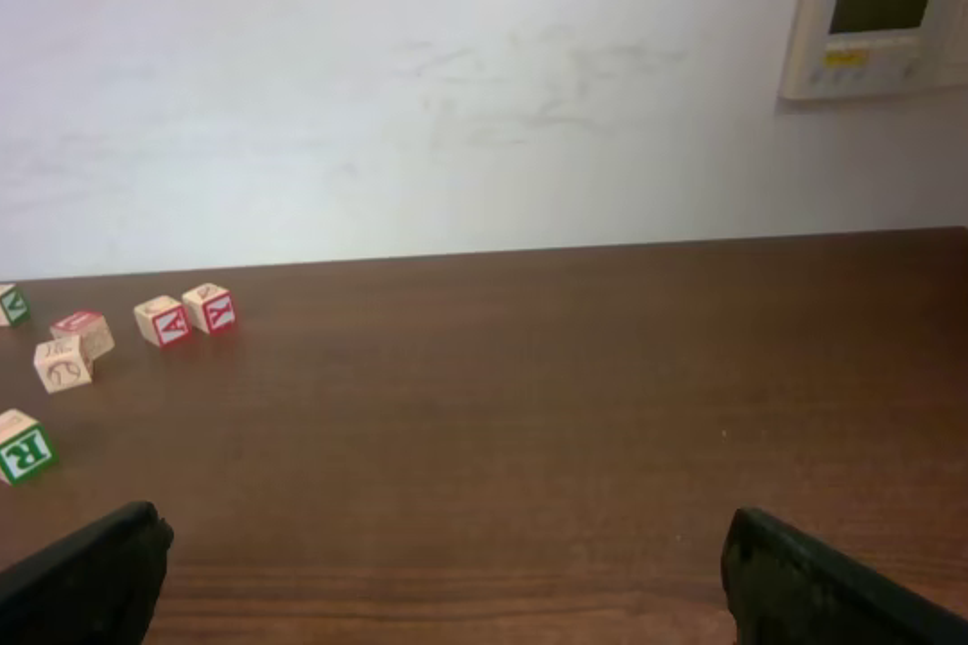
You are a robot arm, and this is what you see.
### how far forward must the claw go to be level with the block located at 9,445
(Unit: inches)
8.3

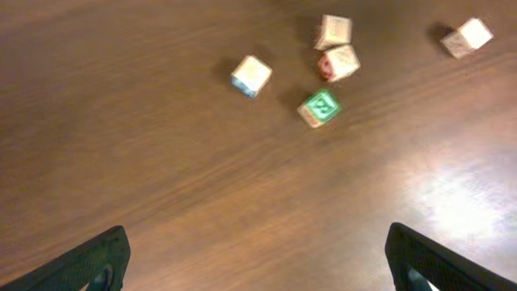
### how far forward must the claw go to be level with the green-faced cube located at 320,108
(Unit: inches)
8.4

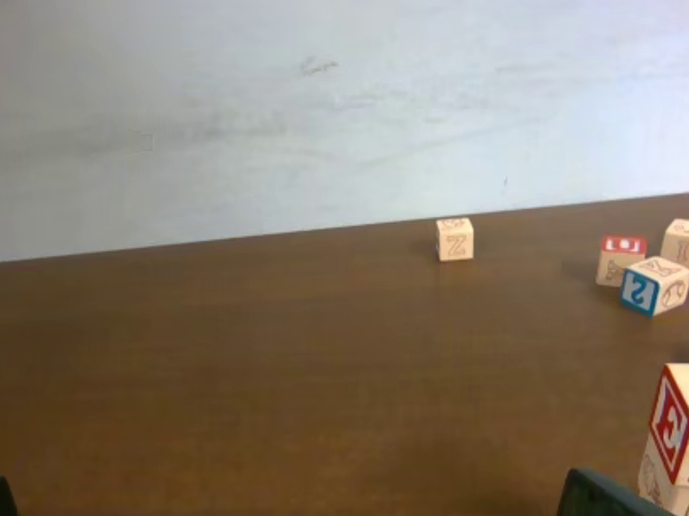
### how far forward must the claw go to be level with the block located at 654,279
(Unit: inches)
11.4

